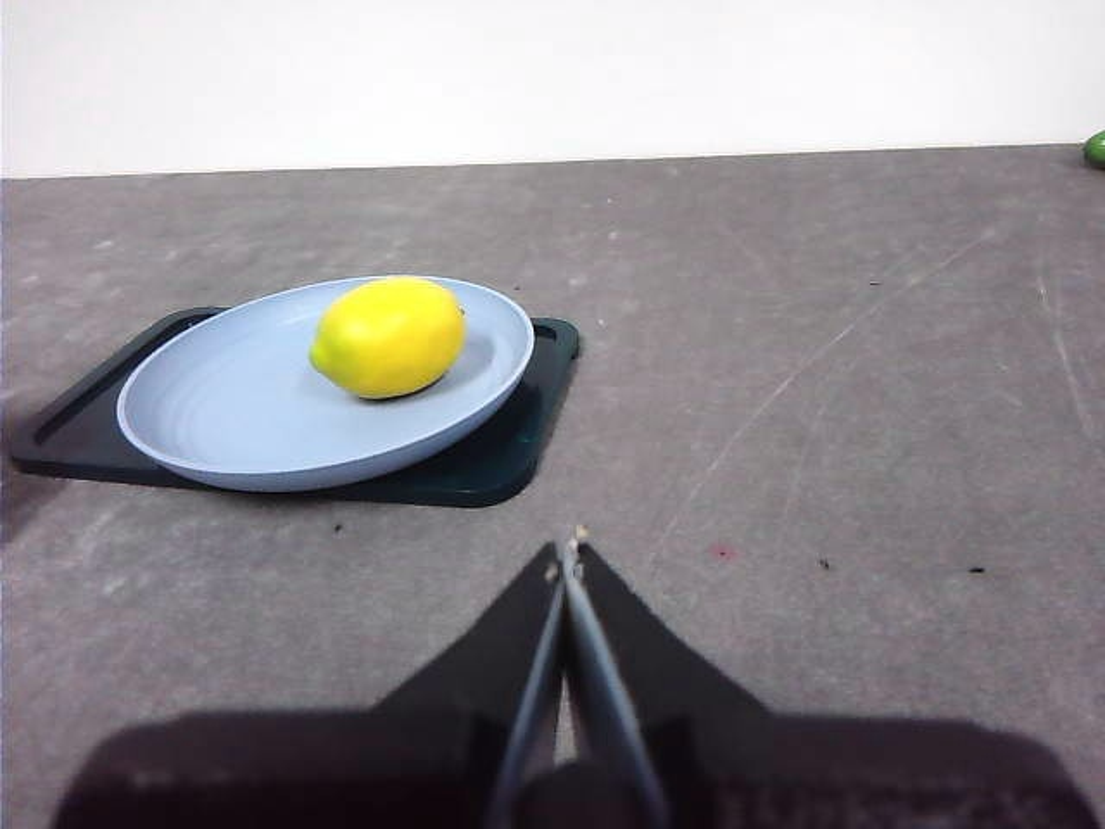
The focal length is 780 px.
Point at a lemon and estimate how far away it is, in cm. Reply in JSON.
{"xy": [389, 335], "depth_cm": 36.0}
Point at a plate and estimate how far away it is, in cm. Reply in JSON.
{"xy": [228, 405], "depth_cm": 39.7}
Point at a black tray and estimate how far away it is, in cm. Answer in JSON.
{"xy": [75, 439], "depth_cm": 39.3}
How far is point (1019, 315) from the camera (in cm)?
42.9
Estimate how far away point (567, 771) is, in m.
0.123
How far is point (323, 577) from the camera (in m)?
0.304
